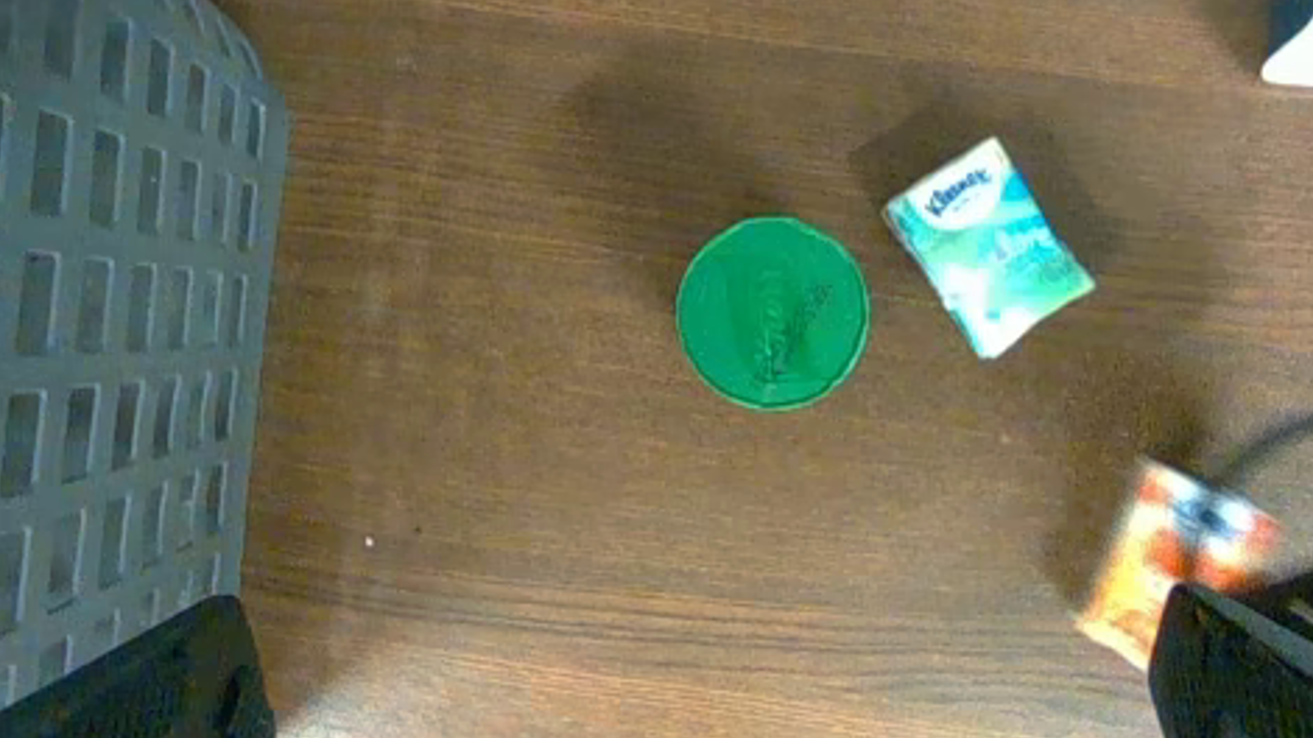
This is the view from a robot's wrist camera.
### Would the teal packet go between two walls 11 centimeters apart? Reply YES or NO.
YES

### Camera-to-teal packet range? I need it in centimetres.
36.1

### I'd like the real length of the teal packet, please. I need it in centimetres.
7.2

